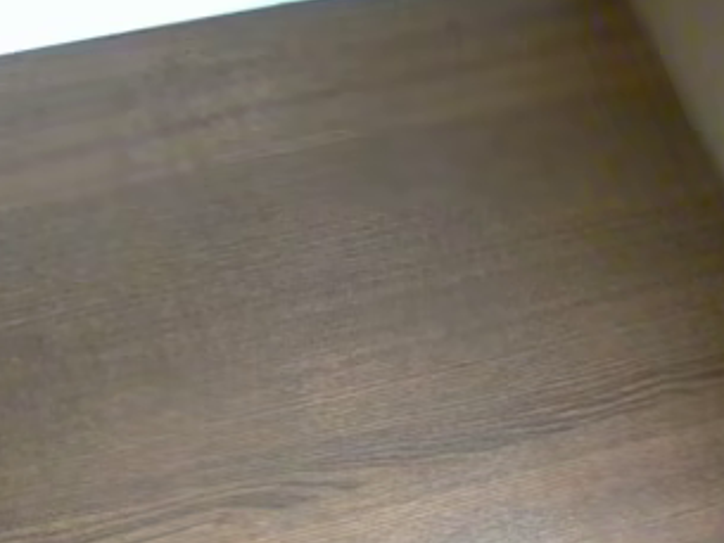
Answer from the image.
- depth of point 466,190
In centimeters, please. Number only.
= 65.2
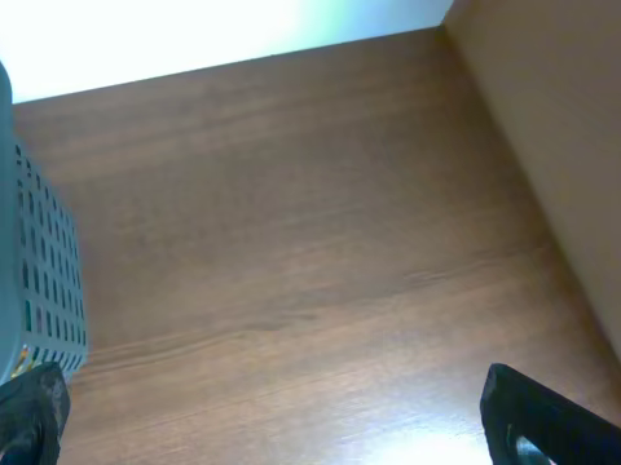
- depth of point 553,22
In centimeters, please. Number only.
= 57.1
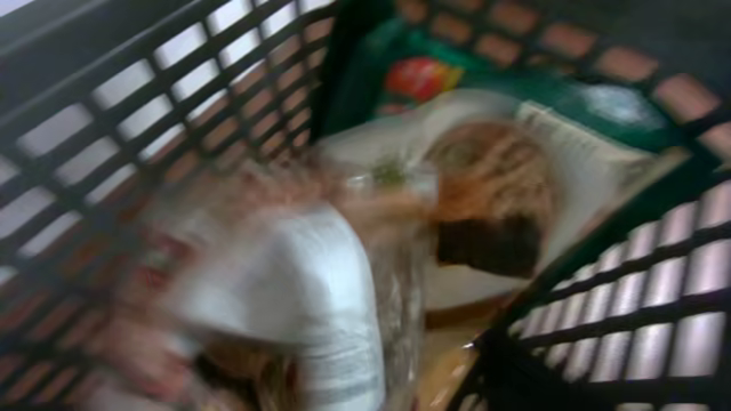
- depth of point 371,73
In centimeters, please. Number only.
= 19.8
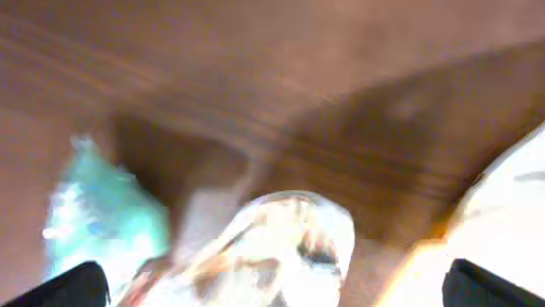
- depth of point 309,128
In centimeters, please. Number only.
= 18.3
